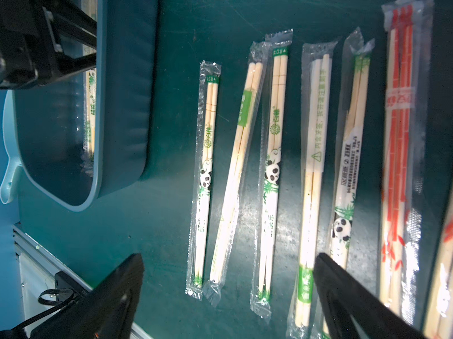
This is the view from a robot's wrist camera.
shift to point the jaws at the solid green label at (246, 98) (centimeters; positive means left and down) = -2, -6
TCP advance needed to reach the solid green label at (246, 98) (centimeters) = 10
